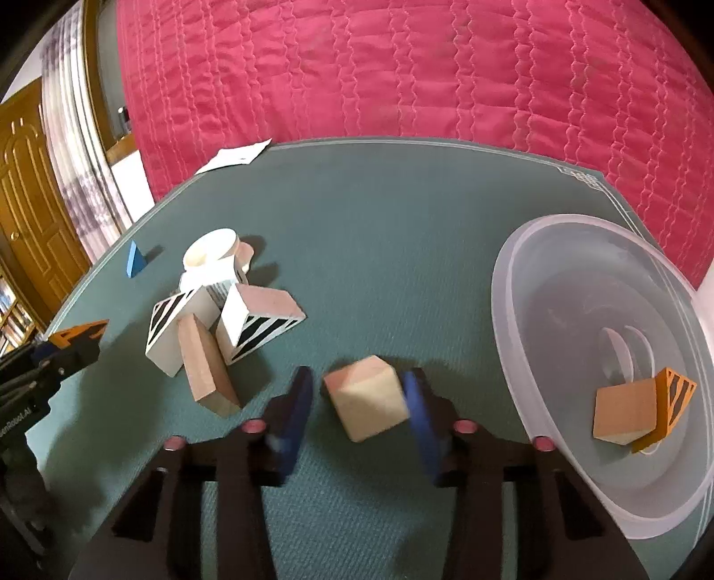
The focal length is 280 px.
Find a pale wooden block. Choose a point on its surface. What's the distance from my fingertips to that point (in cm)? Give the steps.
Where the fingertips would meet: pixel (359, 377), depth ~ 12.9 cm
Pale wooden block: pixel (256, 315), depth ~ 14.0 cm
Ahead = object depth - fingertip depth = 14.0 - 12.9 = 1.1 cm
Right of the fingertips ~ -5.5 cm
Down from the fingertips ~ -2.9 cm
Total distance = sqrt(ahead**2 + right**2 + down**2) = sqrt(1.1**2 + (-5.5)**2 + (-2.9)**2) = 6.3 cm
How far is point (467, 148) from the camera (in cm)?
35.1
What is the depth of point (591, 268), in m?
0.15
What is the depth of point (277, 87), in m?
0.39
